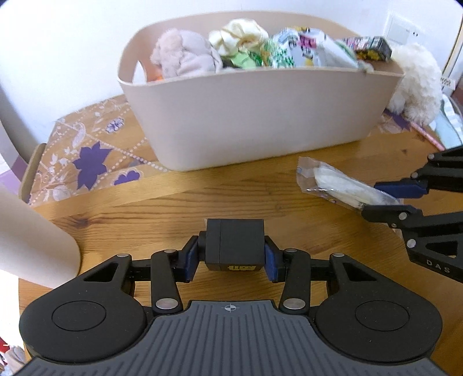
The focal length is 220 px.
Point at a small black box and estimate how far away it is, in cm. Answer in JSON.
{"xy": [234, 244], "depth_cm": 12.5}
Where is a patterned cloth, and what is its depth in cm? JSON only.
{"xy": [87, 162], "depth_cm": 23.2}
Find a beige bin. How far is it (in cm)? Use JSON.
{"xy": [255, 116], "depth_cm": 16.1}
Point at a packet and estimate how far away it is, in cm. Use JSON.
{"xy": [339, 182], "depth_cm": 17.9}
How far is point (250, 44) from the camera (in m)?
0.206
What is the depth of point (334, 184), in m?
0.181
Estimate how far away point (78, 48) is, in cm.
21.5
